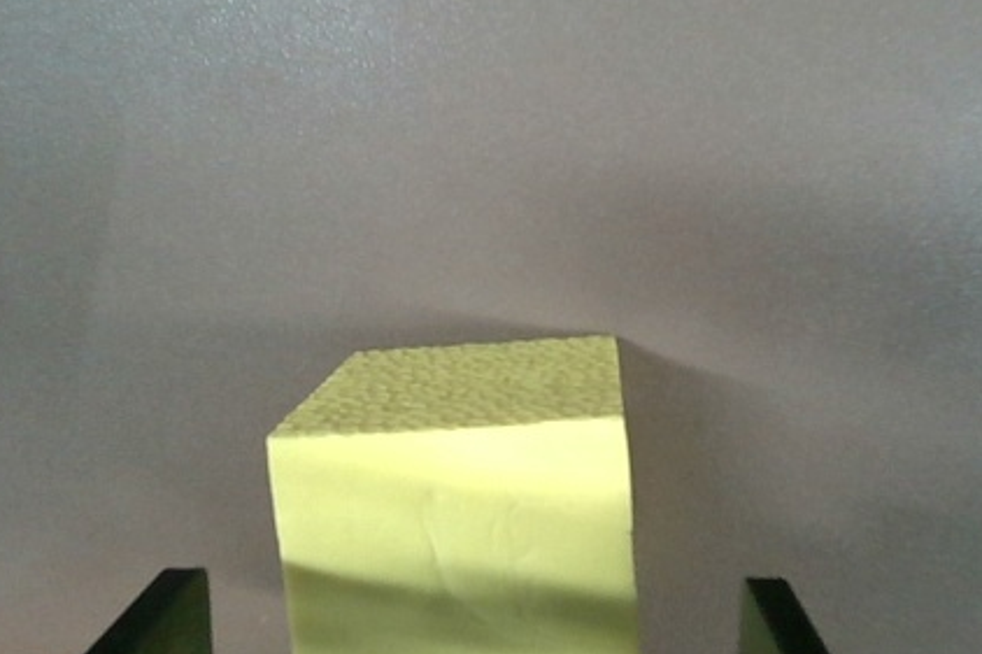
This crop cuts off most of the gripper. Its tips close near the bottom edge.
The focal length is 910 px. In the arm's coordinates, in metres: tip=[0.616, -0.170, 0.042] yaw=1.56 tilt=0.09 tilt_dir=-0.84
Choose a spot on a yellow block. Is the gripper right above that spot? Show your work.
Yellow block: pixel (457, 566)
Going straight down, the gripper lands at: (476, 623)
Error right in the image ≈ -0.002 m
Error up in the image ≈ 0.016 m
Image right, in the arm's axes = (cos(yaw), sin(yaw)) = (cos(1.56), sin(1.56)) = (0.011, 1.000)
Image up, in the arm's axes = (-sin(yaw), cos(yaw)) = (-1.000, 0.011)
Move = error right × image right + error up × image up = -0.002 × (0.011, 1.000) + 0.016 × (-1.000, 0.011) = (-0.016, -0.002) m
New position = tip + move = (0.616, -0.170) + (-0.016, -0.002) = (0.600, -0.172) m
Length of the move = √((-0.016)² + (-0.002)²) = 0.016 m
Lined up (within 0.02 m)? 0.016 < 0.02, so yes
